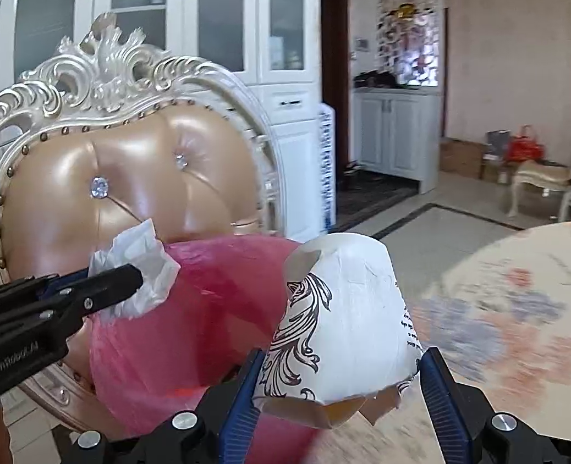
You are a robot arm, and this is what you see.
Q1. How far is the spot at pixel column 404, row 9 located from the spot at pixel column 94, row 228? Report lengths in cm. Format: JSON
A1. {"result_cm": 351.7}

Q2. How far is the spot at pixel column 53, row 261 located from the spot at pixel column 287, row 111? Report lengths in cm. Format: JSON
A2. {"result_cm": 154.3}

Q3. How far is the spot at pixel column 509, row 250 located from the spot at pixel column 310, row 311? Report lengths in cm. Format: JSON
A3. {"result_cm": 41.5}

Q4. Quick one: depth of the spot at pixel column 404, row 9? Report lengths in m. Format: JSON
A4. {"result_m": 2.704}

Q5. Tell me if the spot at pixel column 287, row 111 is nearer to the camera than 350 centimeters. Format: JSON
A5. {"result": true}

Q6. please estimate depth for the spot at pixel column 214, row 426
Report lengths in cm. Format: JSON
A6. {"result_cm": 7.3}

